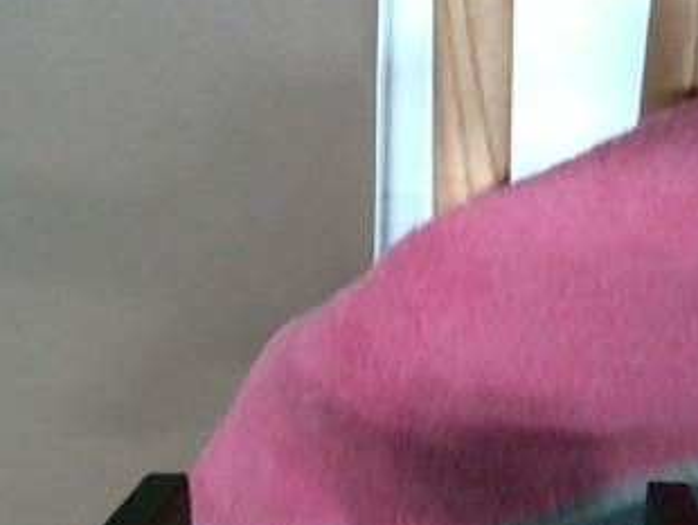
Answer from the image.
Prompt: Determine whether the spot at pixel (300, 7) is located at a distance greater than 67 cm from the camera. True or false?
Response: false

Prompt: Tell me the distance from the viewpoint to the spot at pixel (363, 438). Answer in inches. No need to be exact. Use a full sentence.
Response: Measured from the camera, the spot at pixel (363, 438) is 7 in away.

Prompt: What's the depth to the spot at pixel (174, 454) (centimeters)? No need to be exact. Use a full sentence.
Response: Along the camera's viewing axis, the spot at pixel (174, 454) is 35 cm out.

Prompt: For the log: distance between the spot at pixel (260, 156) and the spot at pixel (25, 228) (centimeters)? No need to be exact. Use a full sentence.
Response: The Euclidean distance from the spot at pixel (260, 156) to the spot at pixel (25, 228) measures 9 cm.

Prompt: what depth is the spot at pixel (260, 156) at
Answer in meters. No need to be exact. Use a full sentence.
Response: The spot at pixel (260, 156) has a depth from the camera of 0.30 m.

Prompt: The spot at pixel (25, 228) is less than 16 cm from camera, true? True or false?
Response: false

